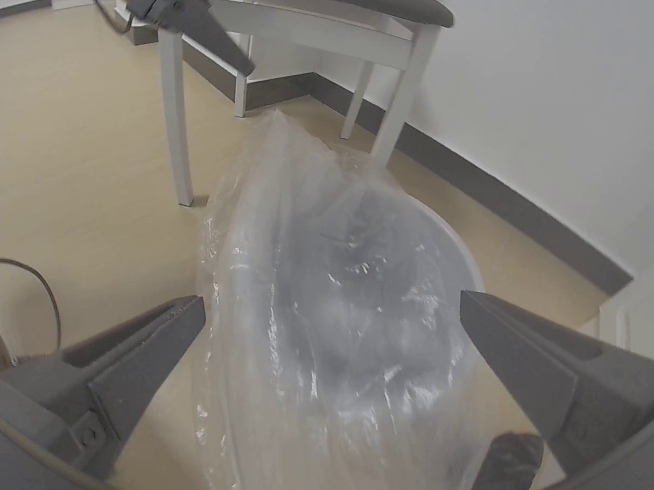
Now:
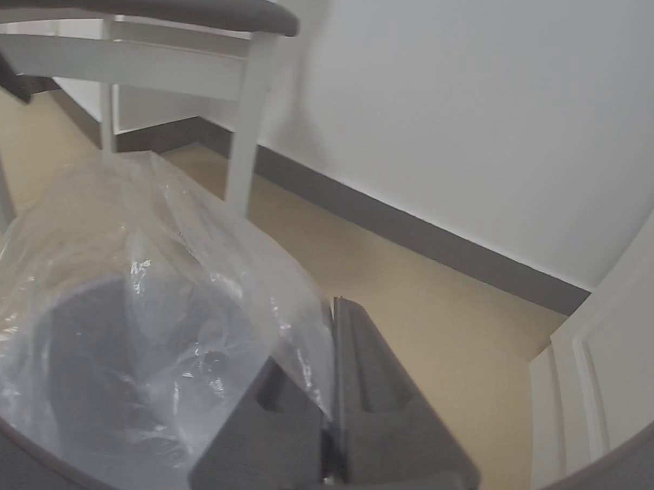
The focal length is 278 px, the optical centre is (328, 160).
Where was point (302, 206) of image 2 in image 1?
[403, 161]
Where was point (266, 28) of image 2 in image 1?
[434, 22]
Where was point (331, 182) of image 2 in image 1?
[432, 143]
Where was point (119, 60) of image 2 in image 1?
[319, 32]
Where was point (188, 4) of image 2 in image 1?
[384, 0]
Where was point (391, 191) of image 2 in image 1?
[485, 157]
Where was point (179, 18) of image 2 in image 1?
[375, 8]
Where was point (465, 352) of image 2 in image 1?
[528, 305]
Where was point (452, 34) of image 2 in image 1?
[556, 25]
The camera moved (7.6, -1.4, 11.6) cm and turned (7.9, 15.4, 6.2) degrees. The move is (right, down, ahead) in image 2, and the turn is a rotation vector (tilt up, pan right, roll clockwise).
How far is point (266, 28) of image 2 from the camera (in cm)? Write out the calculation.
Same point in image 1: (434, 22)
Lens distortion: too large to triangulate
Depth ≈ 21.8 cm
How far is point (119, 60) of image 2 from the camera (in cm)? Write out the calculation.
Same point in image 1: (319, 32)
Lens distortion: too large to triangulate
Depth ≈ 20.7 cm
